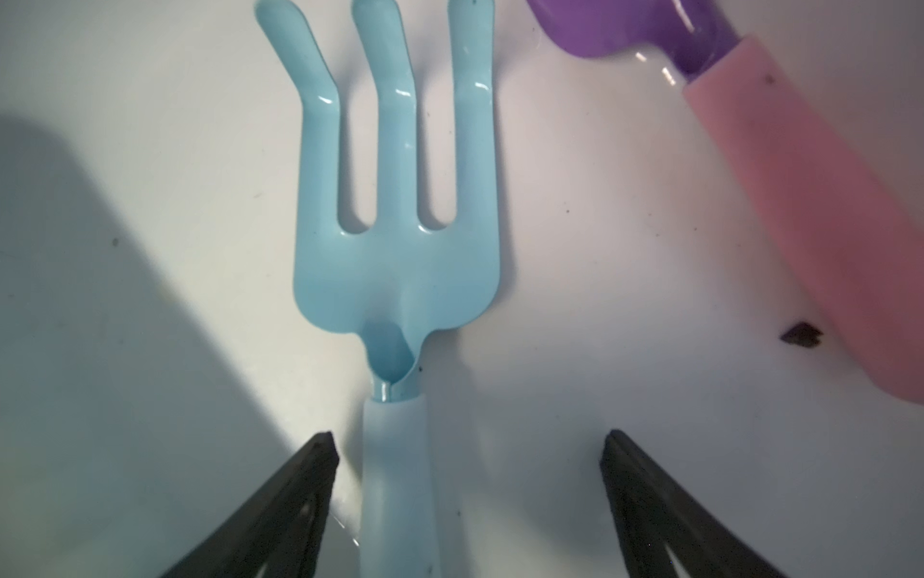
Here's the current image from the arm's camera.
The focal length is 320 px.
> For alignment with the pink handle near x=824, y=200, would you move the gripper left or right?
right
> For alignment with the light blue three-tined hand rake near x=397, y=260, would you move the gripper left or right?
left
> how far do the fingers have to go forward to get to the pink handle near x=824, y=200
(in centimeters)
2.8 centimeters
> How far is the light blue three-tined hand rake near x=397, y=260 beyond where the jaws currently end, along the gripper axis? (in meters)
0.036 meters
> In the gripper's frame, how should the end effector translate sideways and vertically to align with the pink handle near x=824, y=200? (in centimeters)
10.1 centimeters right, 6.6 centimeters up
